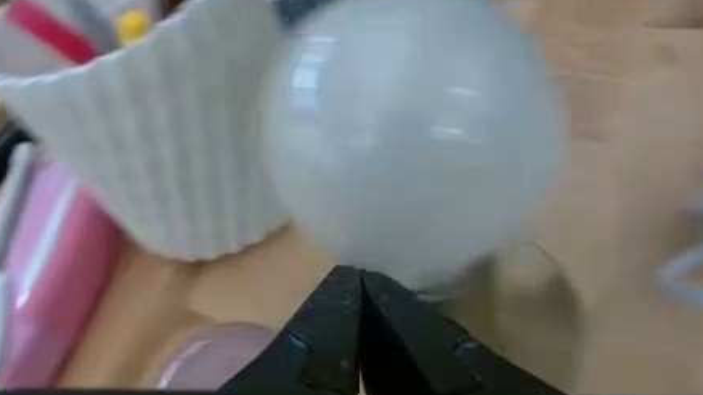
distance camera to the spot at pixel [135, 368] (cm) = 22
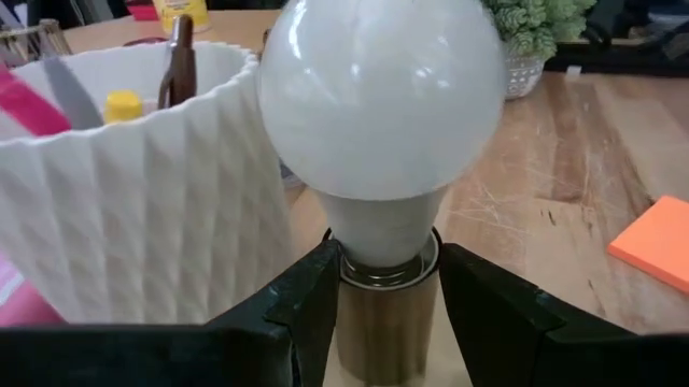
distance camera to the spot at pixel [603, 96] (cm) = 38
